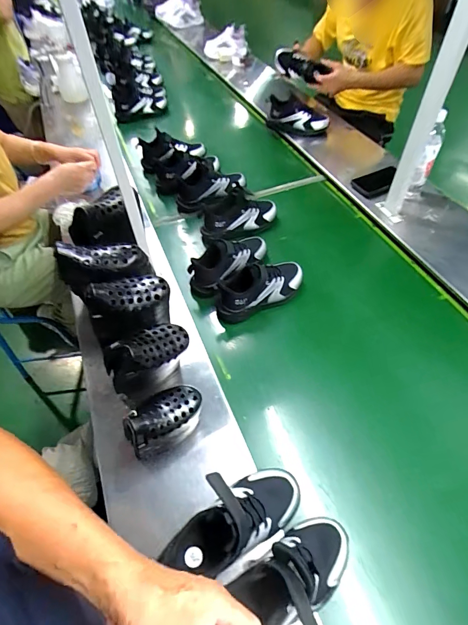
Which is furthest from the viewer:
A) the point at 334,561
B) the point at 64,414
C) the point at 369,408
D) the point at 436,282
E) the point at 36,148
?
the point at 64,414

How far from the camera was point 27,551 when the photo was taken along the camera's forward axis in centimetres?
29.1

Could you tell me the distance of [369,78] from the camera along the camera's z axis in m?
1.292

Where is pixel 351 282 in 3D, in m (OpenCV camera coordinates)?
(0.279, -0.071, 0.828)

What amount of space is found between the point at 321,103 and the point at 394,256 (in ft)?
3.075

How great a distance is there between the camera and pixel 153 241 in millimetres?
863

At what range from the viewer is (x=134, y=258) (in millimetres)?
629

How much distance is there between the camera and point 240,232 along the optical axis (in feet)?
3.070

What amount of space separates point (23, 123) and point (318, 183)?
1.734m

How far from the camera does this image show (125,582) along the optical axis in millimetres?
283

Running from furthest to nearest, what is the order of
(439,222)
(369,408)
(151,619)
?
1. (439,222)
2. (369,408)
3. (151,619)

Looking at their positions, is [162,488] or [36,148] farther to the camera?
[36,148]

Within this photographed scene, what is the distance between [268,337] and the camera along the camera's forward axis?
805 millimetres

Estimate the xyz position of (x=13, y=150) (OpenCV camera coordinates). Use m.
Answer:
(-0.708, -0.518, 1.116)

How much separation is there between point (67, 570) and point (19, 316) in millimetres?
1194

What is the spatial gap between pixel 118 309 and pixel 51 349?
4.152 feet

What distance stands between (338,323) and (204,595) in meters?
0.599

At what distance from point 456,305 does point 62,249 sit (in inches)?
32.41

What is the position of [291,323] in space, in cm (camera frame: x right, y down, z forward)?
(13.4, 2.6, 80.3)

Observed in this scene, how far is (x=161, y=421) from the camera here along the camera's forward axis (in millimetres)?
525

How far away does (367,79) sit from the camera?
1297mm

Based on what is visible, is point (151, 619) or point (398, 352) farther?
point (398, 352)
